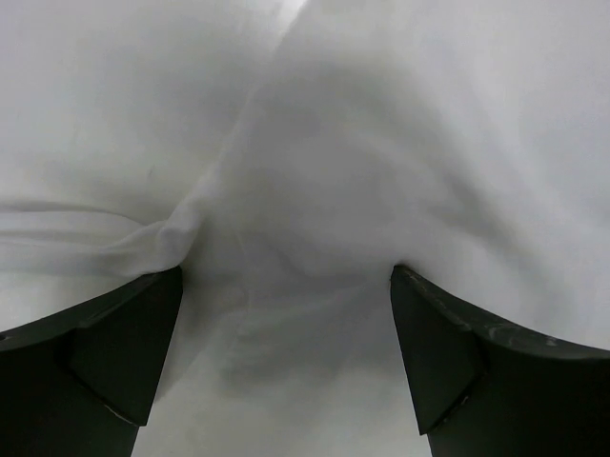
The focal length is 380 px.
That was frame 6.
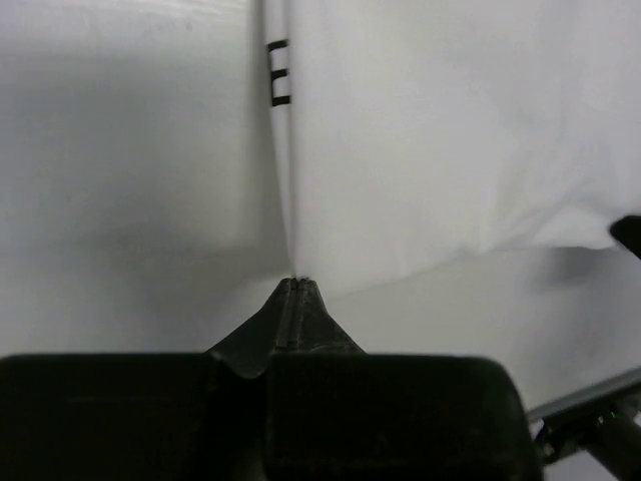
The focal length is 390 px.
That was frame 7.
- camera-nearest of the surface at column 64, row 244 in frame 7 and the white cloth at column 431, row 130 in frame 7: surface at column 64, row 244 in frame 7
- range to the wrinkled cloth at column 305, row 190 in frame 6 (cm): 13.5
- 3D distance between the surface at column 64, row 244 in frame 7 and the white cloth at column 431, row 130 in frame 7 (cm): 15.7
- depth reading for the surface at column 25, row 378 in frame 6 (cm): 6.6
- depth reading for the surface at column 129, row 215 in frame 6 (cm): 14.4
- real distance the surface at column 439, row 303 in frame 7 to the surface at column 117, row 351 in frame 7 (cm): 18.5
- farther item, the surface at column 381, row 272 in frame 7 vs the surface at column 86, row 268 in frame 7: surface at column 381, row 272 in frame 7
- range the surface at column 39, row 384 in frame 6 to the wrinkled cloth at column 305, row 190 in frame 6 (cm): 9.4
